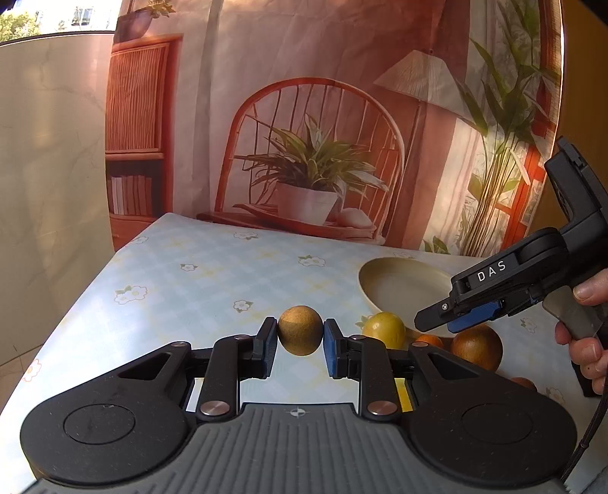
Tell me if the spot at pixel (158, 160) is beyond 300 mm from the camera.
Yes
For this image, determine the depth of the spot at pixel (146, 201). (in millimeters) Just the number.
624
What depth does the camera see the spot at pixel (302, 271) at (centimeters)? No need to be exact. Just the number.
43
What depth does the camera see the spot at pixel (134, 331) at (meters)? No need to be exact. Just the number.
0.27
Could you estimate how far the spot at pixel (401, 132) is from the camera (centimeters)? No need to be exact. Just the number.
57
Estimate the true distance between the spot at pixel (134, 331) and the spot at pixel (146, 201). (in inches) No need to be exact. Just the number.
18
